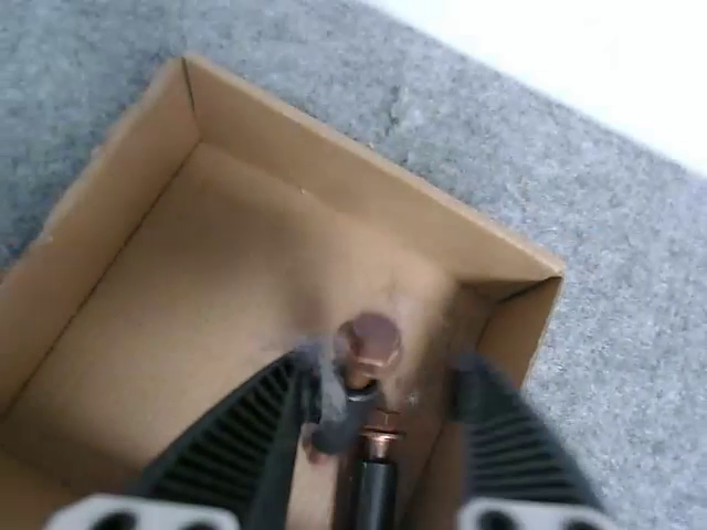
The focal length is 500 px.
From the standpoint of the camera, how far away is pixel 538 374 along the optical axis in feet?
0.765

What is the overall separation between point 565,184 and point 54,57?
25.0 cm

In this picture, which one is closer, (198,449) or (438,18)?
(198,449)

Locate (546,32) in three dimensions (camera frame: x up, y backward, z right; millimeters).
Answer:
(123, -263, 94)

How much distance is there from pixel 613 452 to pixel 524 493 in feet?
0.591

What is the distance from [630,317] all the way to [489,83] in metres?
0.143

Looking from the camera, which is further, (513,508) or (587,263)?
(587,263)

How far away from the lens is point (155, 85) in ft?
0.577

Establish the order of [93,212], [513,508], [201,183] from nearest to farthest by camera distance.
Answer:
[513,508] → [93,212] → [201,183]

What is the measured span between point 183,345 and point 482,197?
0.510ft

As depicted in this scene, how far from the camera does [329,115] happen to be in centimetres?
24.3

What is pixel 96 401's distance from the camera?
0.188 metres

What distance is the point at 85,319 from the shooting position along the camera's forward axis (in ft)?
0.641

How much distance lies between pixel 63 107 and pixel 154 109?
65 mm

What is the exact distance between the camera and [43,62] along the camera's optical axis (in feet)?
0.709

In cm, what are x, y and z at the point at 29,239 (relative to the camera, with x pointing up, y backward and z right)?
(1.1, -19.6, -13.3)

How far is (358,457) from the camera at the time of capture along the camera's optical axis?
0.198m

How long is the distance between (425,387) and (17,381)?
15.6cm

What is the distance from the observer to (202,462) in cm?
8.5

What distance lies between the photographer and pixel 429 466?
0.680ft

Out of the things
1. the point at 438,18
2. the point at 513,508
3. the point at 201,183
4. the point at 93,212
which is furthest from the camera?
the point at 438,18

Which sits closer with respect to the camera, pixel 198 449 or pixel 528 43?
pixel 198 449

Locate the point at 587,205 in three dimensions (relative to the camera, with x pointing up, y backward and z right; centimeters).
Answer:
(3.2, -26.4, 11.6)
